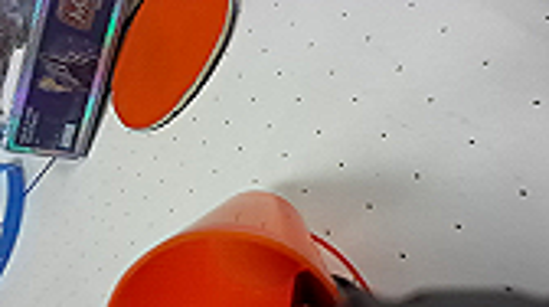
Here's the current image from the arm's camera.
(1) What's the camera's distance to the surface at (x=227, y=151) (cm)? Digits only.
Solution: 21.1
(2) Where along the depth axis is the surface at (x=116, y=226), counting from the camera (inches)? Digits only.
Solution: 10.6
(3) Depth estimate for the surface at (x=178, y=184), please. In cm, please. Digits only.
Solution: 23.3
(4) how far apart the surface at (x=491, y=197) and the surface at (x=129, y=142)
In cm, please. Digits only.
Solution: 28.9
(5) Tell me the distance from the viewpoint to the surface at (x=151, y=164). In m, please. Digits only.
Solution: 0.259
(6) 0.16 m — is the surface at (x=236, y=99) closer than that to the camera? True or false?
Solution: False
